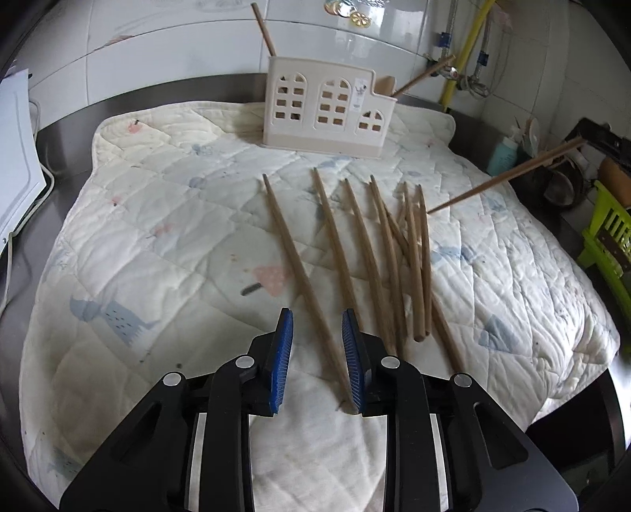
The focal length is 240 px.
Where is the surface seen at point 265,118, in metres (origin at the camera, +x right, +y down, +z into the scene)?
(-0.077, -0.200, 0.310)

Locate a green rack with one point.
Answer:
(607, 236)

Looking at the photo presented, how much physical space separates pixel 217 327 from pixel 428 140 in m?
0.59

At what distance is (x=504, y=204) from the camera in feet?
1.12

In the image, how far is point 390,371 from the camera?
0.07m

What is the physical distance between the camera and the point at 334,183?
27.6 cm

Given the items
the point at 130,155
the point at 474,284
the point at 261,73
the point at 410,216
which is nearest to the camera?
the point at 474,284

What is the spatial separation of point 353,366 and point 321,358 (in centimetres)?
4.8

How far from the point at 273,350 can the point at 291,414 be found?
0.154 ft

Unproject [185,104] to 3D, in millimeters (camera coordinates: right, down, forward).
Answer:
(-211, -240, 291)

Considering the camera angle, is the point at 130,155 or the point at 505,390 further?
the point at 130,155

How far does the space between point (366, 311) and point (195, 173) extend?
24.7 centimetres

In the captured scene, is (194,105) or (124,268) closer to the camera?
(124,268)

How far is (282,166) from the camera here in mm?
292

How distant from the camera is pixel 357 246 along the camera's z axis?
0.658ft

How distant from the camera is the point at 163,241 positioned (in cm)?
17.3

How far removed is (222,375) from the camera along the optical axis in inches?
2.71

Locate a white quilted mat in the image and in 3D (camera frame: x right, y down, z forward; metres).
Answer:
[165,220], at (-0.140, -0.032, 0.191)

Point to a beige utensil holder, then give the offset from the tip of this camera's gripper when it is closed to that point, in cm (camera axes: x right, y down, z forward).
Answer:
(327,106), offset (1.3, -24.4, 16.5)

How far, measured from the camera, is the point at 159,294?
13.8 cm
